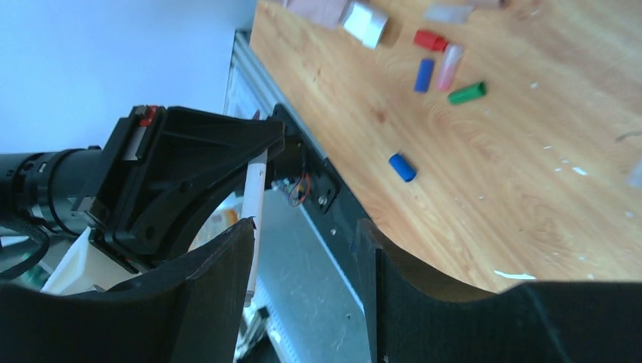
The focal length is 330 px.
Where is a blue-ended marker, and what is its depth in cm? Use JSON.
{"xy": [406, 172], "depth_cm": 34.9}
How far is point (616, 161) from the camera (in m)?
0.213
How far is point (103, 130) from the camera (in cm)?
65.0
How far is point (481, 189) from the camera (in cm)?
29.4
